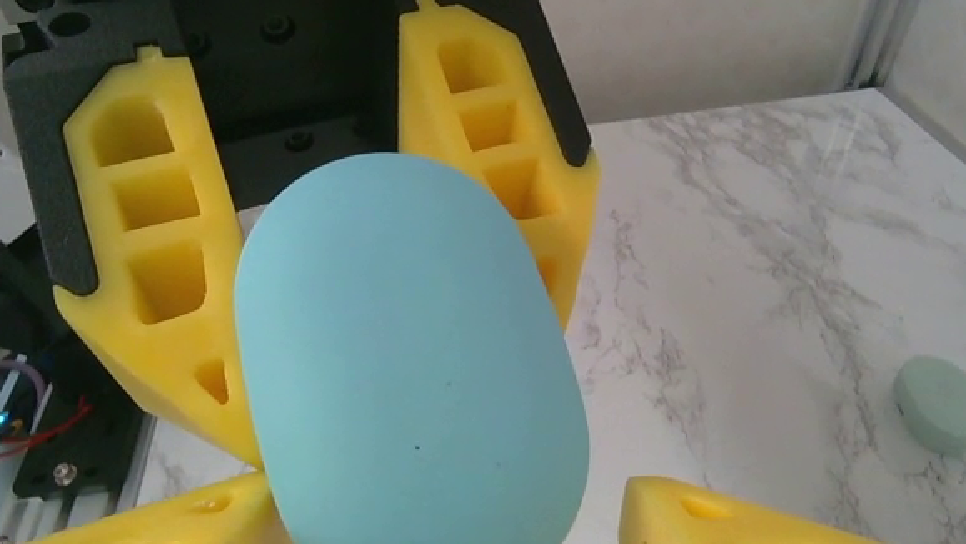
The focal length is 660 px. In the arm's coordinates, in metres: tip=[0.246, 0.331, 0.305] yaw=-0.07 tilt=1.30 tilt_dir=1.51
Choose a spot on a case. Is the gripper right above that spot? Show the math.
Case: pixel (404, 379)
Where the gripper would land: (458, 502)
Offset right in the image ≈ -0.005 m
Offset up in the image ≈ 0.002 m
Image right, in the arm's axes = (cos(yaw), sin(yaw)) = (cos(-0.07), sin(-0.07)) = (0.998, -0.070)
Image up, in the arm's axes = (-sin(yaw), cos(yaw)) = (0.070, 0.998)
Move = offset right × image right + offset up × image up = -0.005 × (0.998, -0.070) + 0.002 × (0.070, 0.998) = (-0.005, 0.002) m
Goal = tip + move = (0.246, 0.331) + (-0.005, 0.002) = (0.241, 0.333) m
Length of the move = √((-0.005)² + 0.002²) = 0.005 m
Lined up (within 0.02 m)? 0.005 < 0.02, so yes
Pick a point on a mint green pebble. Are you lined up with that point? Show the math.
Mint green pebble: pixel (943, 401)
Where the gripper would land: (458, 502)
Offset right in the image ≈ 0.281 m
Offset up in the image ≈ 0.191 m
Image right, in the arm's axes = (cos(yaw), sin(yaw)) = (cos(-0.07), sin(-0.07)) = (0.998, -0.070)
Image up, in the arm's axes = (-sin(yaw), cos(yaw)) = (0.070, 0.998)
Move = offset right × image right + offset up × image up = 0.281 × (0.998, -0.070) + 0.191 × (0.070, 0.998) = (0.294, 0.171) m
Goal = tip + move = (0.246, 0.331) + (0.294, 0.171) = (0.540, 0.502) m
Length of the move = √(0.294² + 0.171²) = 0.340 m
Lined up (within 0.02 m)? 0.340 ≥ 0.02, so no
